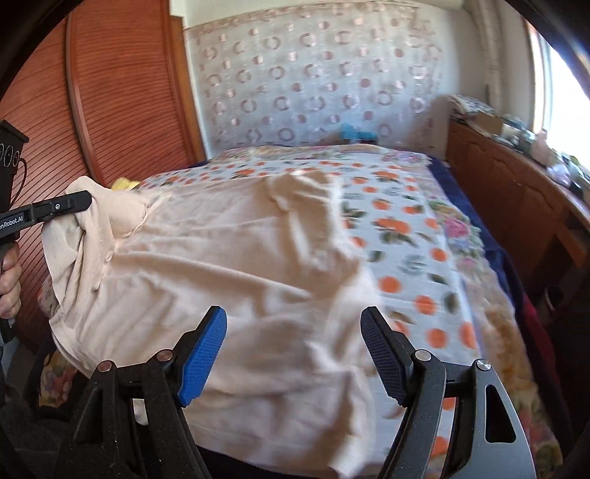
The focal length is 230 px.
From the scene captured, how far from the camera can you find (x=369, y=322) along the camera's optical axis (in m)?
0.100

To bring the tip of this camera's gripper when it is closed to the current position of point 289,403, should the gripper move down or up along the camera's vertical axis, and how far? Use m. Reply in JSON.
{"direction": "down", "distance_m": 0.071}

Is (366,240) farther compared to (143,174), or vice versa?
(143,174)

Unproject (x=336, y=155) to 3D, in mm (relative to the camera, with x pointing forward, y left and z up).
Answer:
(1230, -252, 565)

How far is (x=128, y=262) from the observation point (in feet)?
0.926

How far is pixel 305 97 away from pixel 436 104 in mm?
1229

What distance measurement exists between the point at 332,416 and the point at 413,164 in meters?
1.354

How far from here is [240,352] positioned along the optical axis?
17.5 cm

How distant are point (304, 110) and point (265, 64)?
603 mm

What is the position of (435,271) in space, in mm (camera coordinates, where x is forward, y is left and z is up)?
(227, -164, -21)

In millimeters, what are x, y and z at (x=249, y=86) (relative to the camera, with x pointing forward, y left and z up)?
(1738, 403, 1587)

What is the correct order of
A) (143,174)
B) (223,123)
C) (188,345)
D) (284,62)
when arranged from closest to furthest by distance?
(188,345) < (143,174) < (284,62) < (223,123)

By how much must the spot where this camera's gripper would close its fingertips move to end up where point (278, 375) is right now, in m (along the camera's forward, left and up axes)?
(0.029, 0.012, -0.057)

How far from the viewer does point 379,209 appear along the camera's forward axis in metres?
0.325

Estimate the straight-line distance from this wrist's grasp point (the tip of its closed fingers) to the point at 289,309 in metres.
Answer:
0.075

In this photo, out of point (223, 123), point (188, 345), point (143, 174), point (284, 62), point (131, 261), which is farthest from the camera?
point (223, 123)

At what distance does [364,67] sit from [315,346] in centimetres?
220.0

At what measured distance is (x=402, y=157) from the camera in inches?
47.44

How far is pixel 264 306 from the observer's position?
8.17 inches

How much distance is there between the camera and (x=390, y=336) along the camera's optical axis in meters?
0.083

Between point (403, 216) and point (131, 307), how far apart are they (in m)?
0.386

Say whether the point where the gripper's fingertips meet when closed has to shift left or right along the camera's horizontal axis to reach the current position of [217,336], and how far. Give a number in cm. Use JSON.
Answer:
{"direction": "left", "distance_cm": 3.7}

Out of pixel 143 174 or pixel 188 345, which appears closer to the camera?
pixel 188 345

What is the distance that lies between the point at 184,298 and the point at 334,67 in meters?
2.164

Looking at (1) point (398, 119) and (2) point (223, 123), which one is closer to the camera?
(1) point (398, 119)

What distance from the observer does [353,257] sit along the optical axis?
0.237 meters

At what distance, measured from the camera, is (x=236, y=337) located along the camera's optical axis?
0.185 meters
